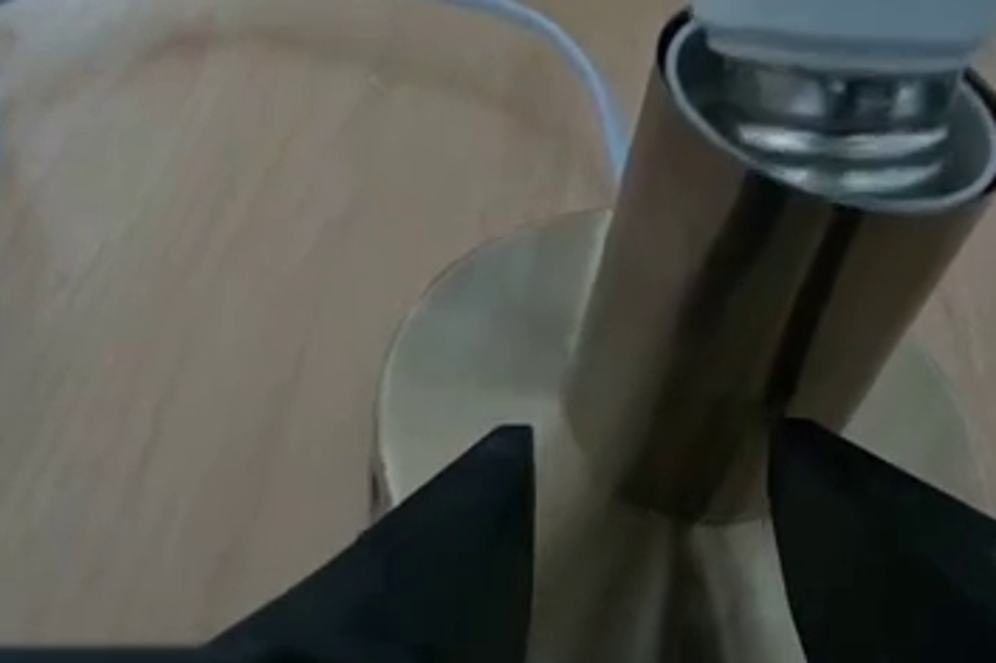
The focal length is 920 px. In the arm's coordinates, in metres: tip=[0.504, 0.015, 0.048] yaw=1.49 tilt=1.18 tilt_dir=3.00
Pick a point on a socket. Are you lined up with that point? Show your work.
Socket: at (771, 393)
Where the gripper would land if lowered straight down: (649, 460)
Gap right in the image: about 0.012 m
Gap up in the image: about 0.002 m
Image right, in the arm's axes = (cos(yaw), sin(yaw)) = (cos(1.49), sin(1.49)) = (0.081, 0.997)
Image up, in the arm's axes = (-sin(yaw), cos(yaw)) = (-0.997, 0.081)
Move = gap right * image right + gap up * image up = 0.012 * (0.081, 0.997) + 0.002 * (-0.997, 0.081) = (-0.001, 0.012) m
Goal = tip + move = (0.504, 0.015) + (-0.001, 0.012) = (0.503, 0.027) m
Distance to move = sqrt((-0.001)^2 + 0.012^2) = 0.012 m
Lined up (within 0.02 m)? 0.012 < 0.02, so yes
